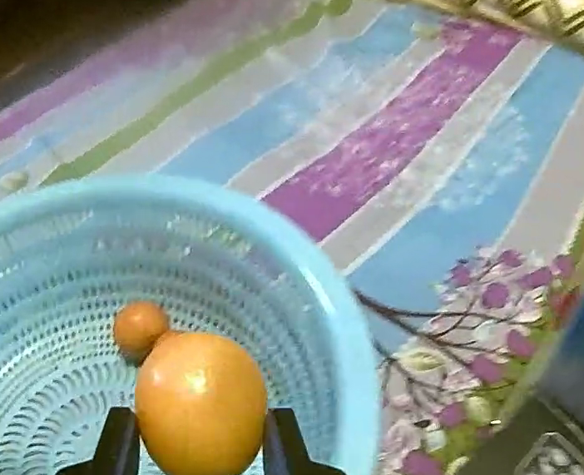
farther item, point (138,66) vs point (66,459): Point (138,66)
farther item, point (546,45) vs point (505,160): Point (546,45)
farther item, point (358,426) vs point (267,179): Point (267,179)
point (348,66) z-depth: 0.607 m
